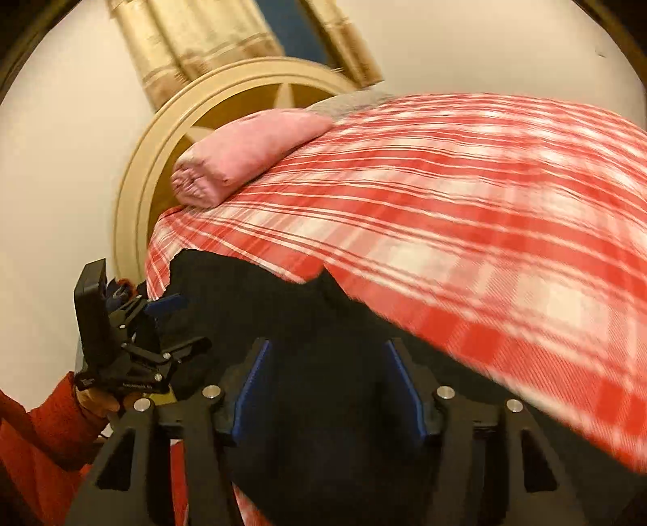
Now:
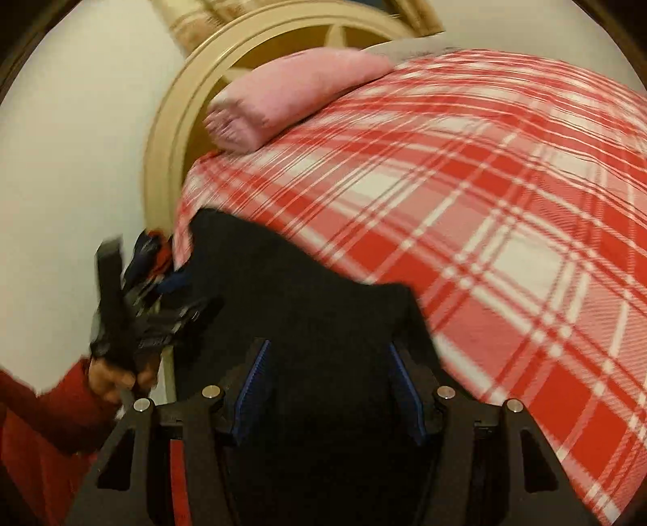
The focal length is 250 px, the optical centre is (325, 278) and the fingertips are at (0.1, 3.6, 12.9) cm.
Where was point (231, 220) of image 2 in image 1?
[210, 256]
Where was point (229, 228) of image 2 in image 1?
[211, 263]
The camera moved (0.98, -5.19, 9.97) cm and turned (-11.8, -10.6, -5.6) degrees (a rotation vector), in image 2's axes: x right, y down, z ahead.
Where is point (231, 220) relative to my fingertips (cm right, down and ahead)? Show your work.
Same point in image 1: (210, 256)
Lens distortion: too large to triangulate
Depth by eye ≈ 26.4 cm
Right of the camera ≈ -10.7 cm
Down from the camera ≈ -6.6 cm
Offset = (right, down, depth) - fingertips = (-10.7, -6.6, 26.4) - (0.1, 3.6, 12.9) = (-10.8, -10.2, 13.5) cm
Between the fingers? no
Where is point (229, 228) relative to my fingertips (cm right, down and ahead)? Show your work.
Same point in image 1: (211, 263)
Lens distortion: too large to triangulate
Depth by eye ≈ 25.8 cm
Right of the camera ≈ -10.6 cm
Down from the camera ≈ -5.5 cm
Offset = (right, down, depth) - fingertips = (-10.6, -5.5, 25.8) - (0.1, 3.6, 12.9) = (-10.7, -9.1, 12.9) cm
Between the fingers? no
